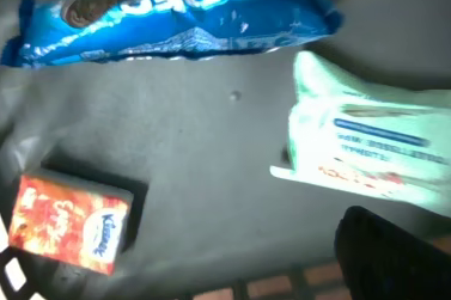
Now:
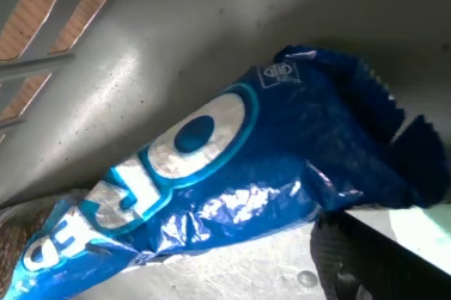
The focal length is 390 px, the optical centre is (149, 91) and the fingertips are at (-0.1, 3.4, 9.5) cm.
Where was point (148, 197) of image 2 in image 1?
out of view
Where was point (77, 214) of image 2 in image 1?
out of view
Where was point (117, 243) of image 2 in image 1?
[188, 13]
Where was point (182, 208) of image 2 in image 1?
[230, 8]
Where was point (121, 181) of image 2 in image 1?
out of view
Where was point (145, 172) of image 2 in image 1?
out of view
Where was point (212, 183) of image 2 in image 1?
[250, 1]
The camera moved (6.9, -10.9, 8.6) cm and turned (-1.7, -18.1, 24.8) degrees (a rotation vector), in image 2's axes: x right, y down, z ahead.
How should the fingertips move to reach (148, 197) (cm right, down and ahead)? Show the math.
Match in image 1: out of view, so can't triangulate
Depth ≈ 9.9 cm
Right of the camera = (x − centre x) × depth / focal length = (148 − 149) × 9.9 / 390 = 0.0 cm
Down from the camera = (y − centre y) × depth / focal length = (197 − 91) × 9.9 / 390 = 2.7 cm
Offset = (right, down, depth) − fingertips = (0.0, 2.7, 9.9) − (-0.1, 3.4, 9.5) = (0.1, -0.7, 0.4) cm
Between the fingers? maybe
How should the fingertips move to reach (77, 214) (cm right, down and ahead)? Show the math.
Match in image 1: out of view, so can't triangulate
Depth ≈ 10.7 cm
Right of the camera = (x − centre x) × depth / focal length = (77 − 149) × 10.7 / 390 = -2.0 cm
Down from the camera = (y − centre y) × depth / focal length = (214 − 91) × 10.7 / 390 = 3.4 cm
Offset = (right, down, depth) − fingertips = (-2.0, 3.4, 10.7) − (-0.1, 3.4, 9.5) = (-1.9, 0.0, 1.2) cm
Between the fingers? maybe
